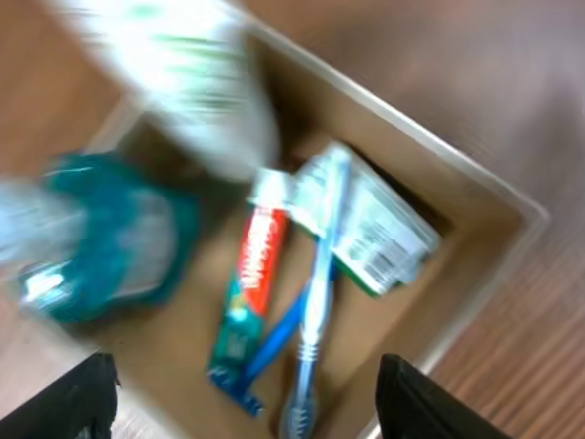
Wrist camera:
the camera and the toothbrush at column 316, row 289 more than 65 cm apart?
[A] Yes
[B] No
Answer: B
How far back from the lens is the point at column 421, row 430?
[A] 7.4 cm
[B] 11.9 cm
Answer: A
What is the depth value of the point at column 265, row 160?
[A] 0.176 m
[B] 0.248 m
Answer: B
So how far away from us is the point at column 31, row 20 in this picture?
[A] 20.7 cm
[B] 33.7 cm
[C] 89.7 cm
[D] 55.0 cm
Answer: B
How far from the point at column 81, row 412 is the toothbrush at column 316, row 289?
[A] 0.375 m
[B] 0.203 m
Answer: B
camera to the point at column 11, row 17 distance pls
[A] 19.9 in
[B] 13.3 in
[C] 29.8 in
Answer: B
